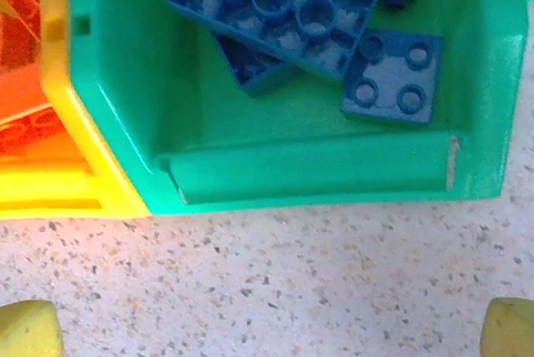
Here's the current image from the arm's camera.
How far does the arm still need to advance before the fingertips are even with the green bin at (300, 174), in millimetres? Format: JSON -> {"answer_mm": 74}
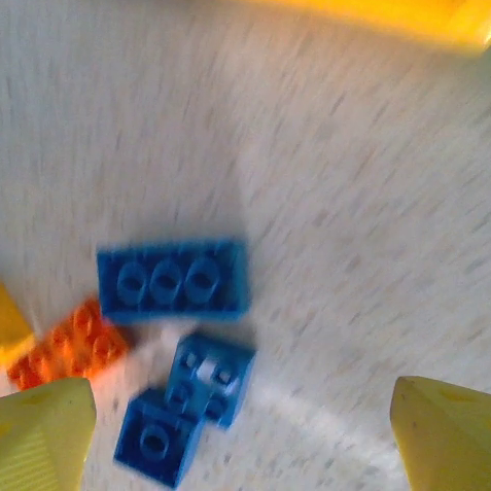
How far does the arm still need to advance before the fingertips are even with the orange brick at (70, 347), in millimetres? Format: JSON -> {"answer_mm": 77}
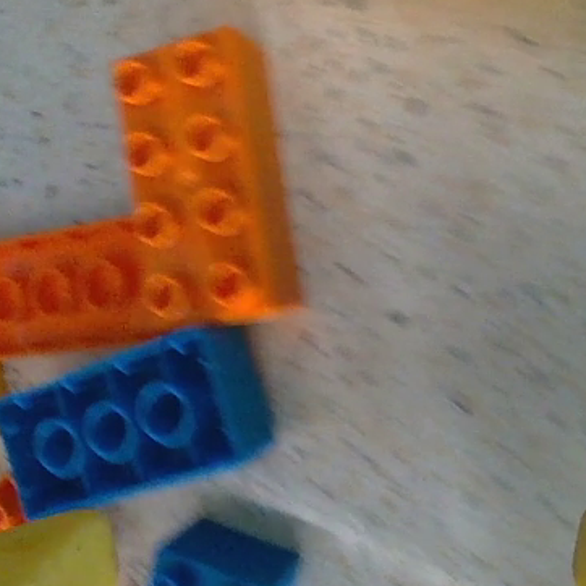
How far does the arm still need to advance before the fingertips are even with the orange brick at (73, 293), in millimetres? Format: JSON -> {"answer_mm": 79}
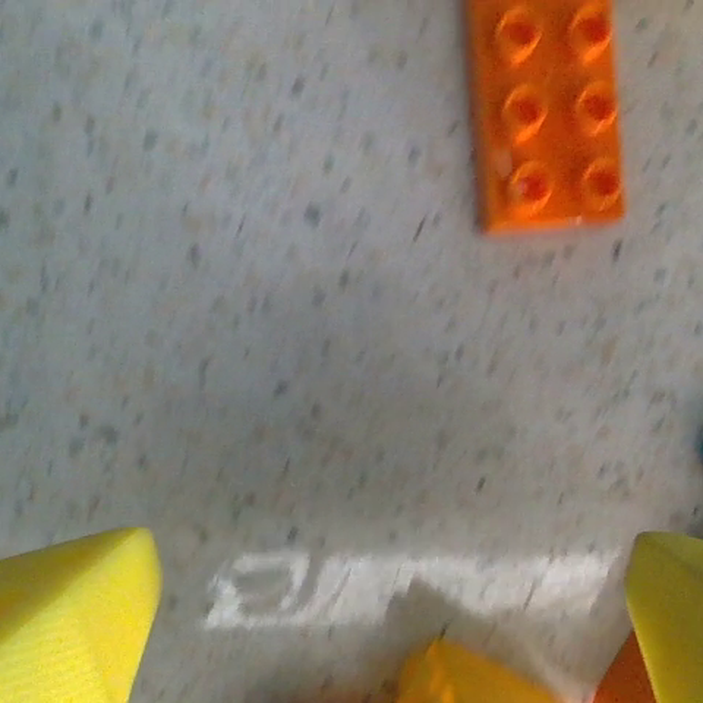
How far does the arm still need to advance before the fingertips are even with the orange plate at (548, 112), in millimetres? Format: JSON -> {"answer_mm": 66}
